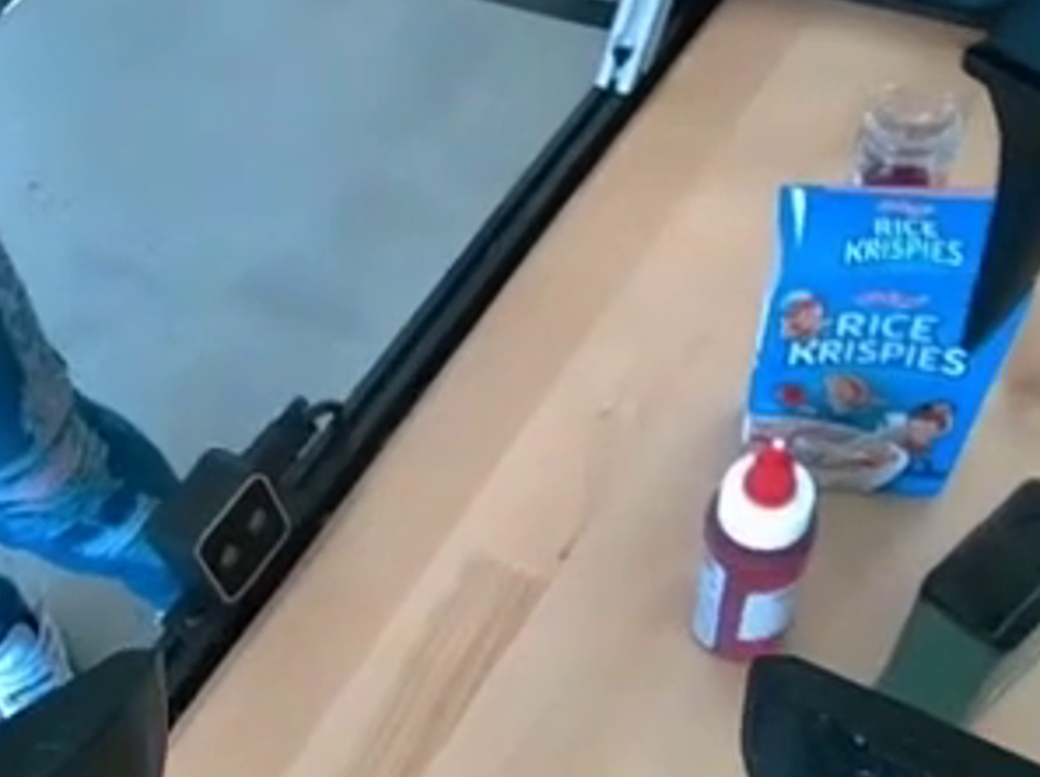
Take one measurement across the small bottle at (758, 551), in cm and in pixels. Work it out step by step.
Physical size ≈ 3.0 cm
Opposite edges: (709, 545), (806, 557)
Size in the image = √((806 − 709)² + (557 − 545)²) = 98 px
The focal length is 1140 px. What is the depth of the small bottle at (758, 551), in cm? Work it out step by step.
Distance = focal length × physical size ÷ size in the image = 1140 × 3.0 ÷ 98 = 34.9 cm
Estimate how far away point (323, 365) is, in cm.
161.8
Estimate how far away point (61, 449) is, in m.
0.97
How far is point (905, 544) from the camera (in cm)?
43.0
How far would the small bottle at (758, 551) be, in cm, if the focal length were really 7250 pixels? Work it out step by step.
Distance = focal length × physical size ÷ size in the image = 7250 × 3.0 ÷ 98 = 221.9 cm
